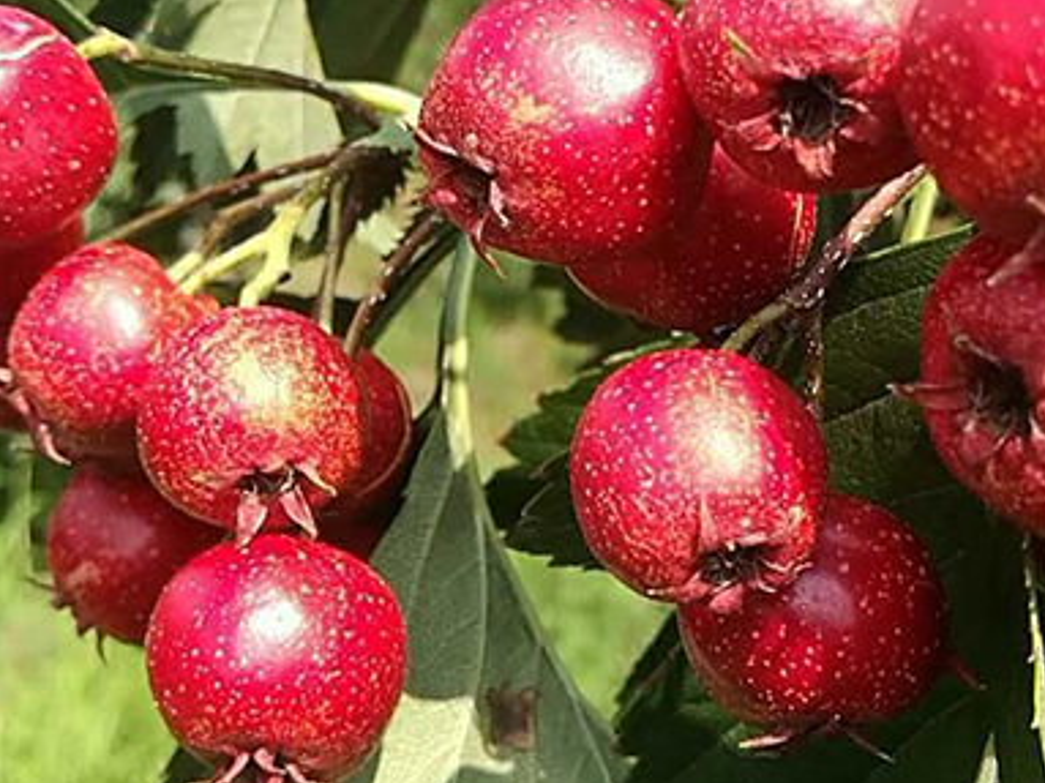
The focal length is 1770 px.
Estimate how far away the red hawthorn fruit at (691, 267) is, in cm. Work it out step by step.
Edge pixels: (573, 278), (816, 204)
Actual size ≈ 2.4 cm
Apparent size = √((816 - 573)² + (278 - 204)²) = 254 px
Depth = focal length · actual size / apparent size = 1770 · 2.4 / 254 = 16.7 cm
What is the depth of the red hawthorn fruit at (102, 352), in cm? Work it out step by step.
Edge pixels: (136, 249), (47, 450)
Actual size ≈ 2.5 cm
Apparent size = √((136 - 47)² + (450 - 249)²) = 220 px
Depth = focal length · actual size / apparent size = 1770 · 2.5 / 220 = 20.1 cm
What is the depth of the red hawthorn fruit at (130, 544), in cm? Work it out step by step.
Edge pixels: (146, 482), (56, 607)
Actual size ≈ 1.8 cm
Apparent size = √((146 - 56)² + (607 - 482)²) = 154 px
Depth = focal length · actual size / apparent size = 1770 · 1.8 / 154 = 20.7 cm
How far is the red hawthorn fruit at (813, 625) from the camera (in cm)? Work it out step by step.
Edge pixels: (718, 704), (923, 547)
Actual size ≈ 2.4 cm
Apparent size = √((923 - 718)² + (704 - 547)²) = 258 px
Depth = focal length · actual size / apparent size = 1770 · 2.4 / 258 = 16.5 cm
